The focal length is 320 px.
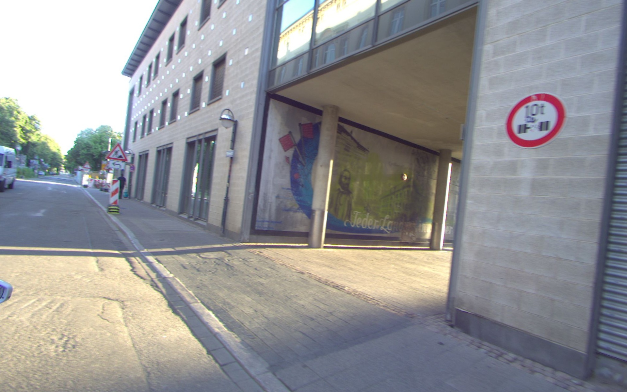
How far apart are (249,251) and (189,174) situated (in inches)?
306

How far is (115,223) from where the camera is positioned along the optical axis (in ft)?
36.5

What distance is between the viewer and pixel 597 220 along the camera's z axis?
3.07m

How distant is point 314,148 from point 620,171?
26.1ft

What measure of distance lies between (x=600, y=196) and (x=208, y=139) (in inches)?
462

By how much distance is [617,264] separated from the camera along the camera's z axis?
10.3 ft

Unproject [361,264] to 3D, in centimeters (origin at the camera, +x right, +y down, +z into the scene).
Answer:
(117, 144, 808)

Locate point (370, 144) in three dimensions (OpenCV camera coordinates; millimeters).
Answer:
(2062, -2136, 11928)

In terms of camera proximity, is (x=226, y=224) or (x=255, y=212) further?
(x=226, y=224)

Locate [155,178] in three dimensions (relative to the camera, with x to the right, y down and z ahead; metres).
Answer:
(-9.37, -1.47, 18.99)

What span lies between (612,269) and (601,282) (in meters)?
0.21

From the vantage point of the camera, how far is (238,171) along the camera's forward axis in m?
9.61

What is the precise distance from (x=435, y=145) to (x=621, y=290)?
36.3 feet

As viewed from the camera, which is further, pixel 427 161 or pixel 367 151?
pixel 427 161

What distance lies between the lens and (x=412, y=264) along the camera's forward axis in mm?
9197

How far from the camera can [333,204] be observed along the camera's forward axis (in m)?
11.0

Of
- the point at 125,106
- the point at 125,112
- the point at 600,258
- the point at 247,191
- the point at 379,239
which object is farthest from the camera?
the point at 125,112

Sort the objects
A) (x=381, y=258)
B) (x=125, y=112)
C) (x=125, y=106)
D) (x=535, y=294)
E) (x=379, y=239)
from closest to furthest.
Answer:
(x=535, y=294)
(x=381, y=258)
(x=379, y=239)
(x=125, y=106)
(x=125, y=112)

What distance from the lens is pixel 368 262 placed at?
28.3ft

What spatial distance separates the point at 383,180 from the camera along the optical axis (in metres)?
12.5

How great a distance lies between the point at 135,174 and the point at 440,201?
2184cm

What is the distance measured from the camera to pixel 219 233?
34.0 feet

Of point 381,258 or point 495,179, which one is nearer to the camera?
point 495,179
